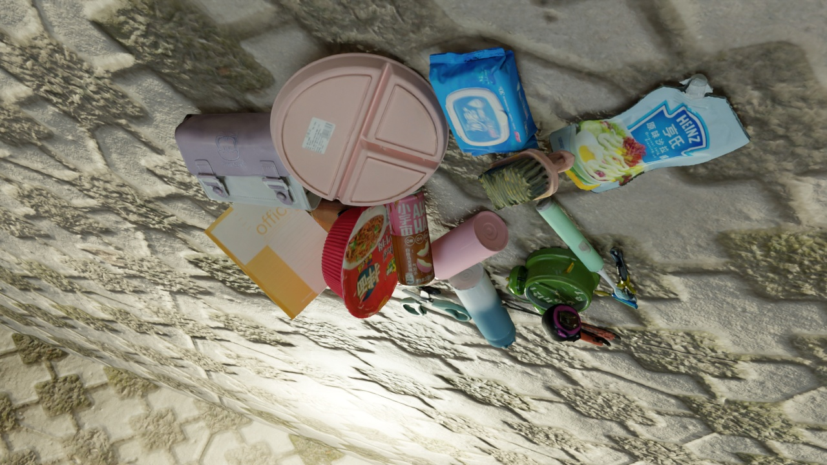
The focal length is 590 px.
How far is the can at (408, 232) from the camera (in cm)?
88.5
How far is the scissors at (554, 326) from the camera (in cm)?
101.3
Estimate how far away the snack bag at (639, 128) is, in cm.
66.2
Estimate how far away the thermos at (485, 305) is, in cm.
106.1
